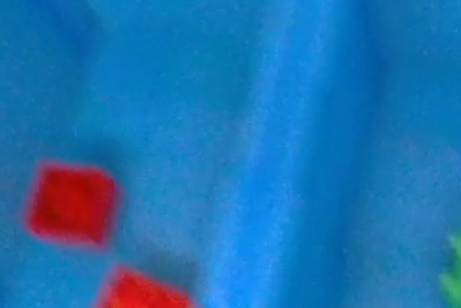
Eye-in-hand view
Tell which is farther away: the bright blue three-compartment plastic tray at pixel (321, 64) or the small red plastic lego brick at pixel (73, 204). The small red plastic lego brick
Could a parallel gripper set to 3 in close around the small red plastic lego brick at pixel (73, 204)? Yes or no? Yes
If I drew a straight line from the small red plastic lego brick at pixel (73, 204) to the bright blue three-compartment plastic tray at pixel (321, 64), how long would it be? Around 6.0 in
